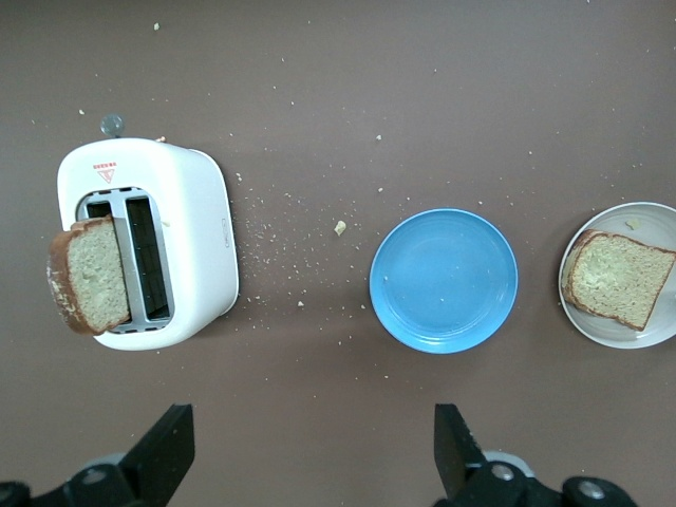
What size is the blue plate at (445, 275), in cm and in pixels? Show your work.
Real size ≈ 19.7 cm
Edge pixels: (370, 280), (517, 280)
Size in the image = 517 - 370 = 147 px
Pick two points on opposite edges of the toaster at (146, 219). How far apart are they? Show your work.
Real size ≈ 21.2 cm
Edge pixels: (130, 139), (171, 344)
Size in the image = √((171 - 130)² + (344 - 139)²) = 209 px
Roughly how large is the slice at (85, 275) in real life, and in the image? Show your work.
Real size ≈ 10.5 cm
Edge pixels: (76, 222), (95, 334)
Size in the image = √((95 - 76)² + (334 - 222)²) = 114 px
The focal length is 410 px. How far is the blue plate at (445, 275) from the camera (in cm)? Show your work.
Distance = focal length × real size / size in the image = 410 × 19.7 / 147 = 54.9 cm
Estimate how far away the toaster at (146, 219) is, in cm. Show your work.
Distance = focal length × real size / size in the image = 410 × 21.2 / 209 = 41.6 cm
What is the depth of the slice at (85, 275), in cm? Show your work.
Distance = focal length × real size / size in the image = 410 × 10.5 / 114 = 37.8 cm
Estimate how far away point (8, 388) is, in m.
0.617
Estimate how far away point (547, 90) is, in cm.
53.2
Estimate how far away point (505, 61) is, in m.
0.529
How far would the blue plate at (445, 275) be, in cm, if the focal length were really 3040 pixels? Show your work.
Distance = focal length × real size / size in the image = 3040 × 19.7 / 147 = 407.4 cm
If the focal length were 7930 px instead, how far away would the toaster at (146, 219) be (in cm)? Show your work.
Distance = focal length × real size / size in the image = 7930 × 21.2 / 209 = 804.4 cm
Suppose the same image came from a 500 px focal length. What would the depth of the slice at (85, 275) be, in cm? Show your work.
Distance = focal length × real size / size in the image = 500 × 10.5 / 114 = 46.1 cm
